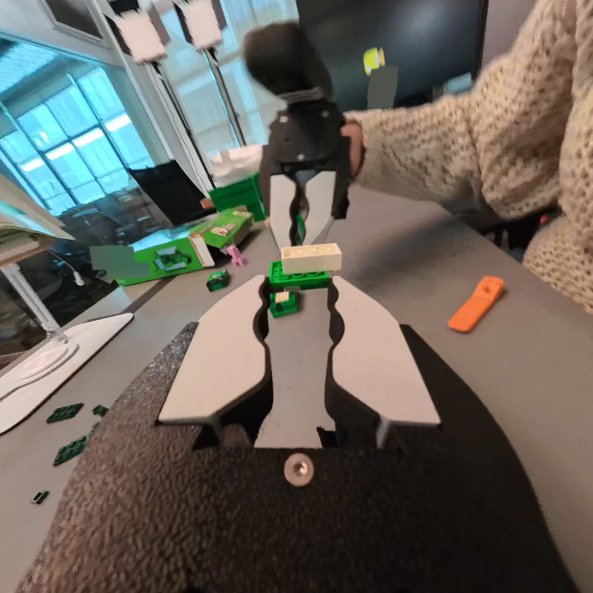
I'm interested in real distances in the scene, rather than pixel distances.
what is distance between the spot at (358, 308) and the spot at (79, 242)
Round it. Tell me briefly.
Answer:
409 cm
Quick one: the spot at (79, 242) nearer the lens than the spot at (539, 374)?
Answer:
no
The spot at (411, 273) is how far from the camera? Round it. Tell me briefly.
Answer:
29 cm or so.
